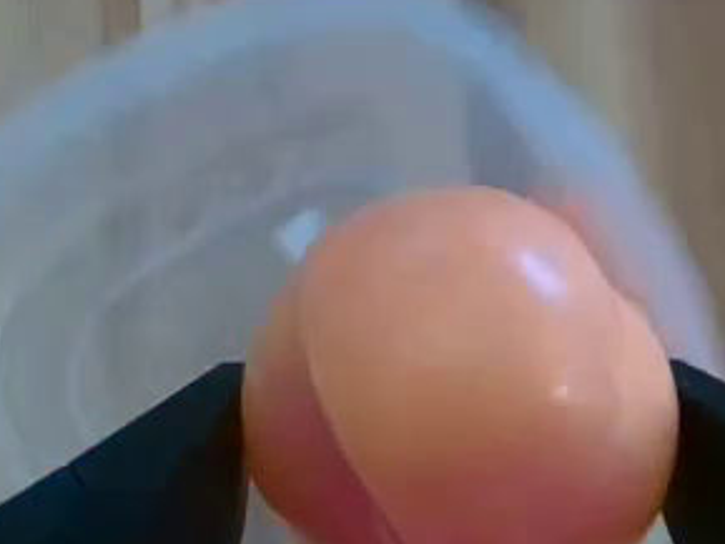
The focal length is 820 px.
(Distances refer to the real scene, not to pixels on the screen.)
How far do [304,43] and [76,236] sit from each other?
80 mm

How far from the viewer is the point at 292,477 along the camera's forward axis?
90 millimetres

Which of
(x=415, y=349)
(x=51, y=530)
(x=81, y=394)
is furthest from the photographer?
(x=81, y=394)

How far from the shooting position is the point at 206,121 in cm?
21.9

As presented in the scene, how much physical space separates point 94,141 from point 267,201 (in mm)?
49

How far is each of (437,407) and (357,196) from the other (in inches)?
5.40

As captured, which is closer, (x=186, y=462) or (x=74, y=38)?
(x=186, y=462)

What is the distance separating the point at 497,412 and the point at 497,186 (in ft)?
0.460

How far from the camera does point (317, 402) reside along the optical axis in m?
0.087

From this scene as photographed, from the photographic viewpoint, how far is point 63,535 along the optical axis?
0.207 ft

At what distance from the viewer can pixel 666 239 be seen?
0.215 m

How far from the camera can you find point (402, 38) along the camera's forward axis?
0.729 feet

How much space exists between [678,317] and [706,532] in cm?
13.2

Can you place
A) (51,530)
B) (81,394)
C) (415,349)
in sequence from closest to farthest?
(51,530), (415,349), (81,394)

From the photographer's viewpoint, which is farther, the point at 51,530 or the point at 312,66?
the point at 312,66

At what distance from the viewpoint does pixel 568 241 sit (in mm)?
97

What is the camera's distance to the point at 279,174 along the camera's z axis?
217mm

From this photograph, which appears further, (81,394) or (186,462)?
(81,394)

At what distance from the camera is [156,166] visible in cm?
21.7

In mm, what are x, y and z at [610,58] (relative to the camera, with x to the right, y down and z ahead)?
(68, -59, 221)

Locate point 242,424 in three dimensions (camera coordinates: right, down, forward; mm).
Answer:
(-14, 18, 96)

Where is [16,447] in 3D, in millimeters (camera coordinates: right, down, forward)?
(-89, 45, 210)
